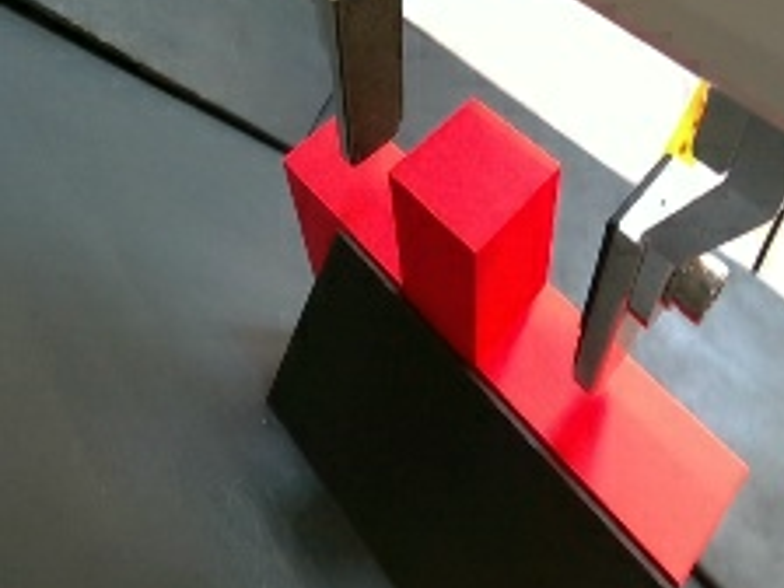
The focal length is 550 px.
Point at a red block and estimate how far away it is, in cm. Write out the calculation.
Pixel: (477, 201)
Endpoints: (406, 156), (540, 290)
Span in the image = √((540 - 406)² + (290 - 156)²) = 190 px
Physical span ≈ 4.6 cm
Depth = focal length × physical span / span in the image = 550 × 4.6 / 190 = 13.3 cm
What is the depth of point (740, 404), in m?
0.370
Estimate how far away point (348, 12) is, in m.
0.135
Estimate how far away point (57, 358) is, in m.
0.134
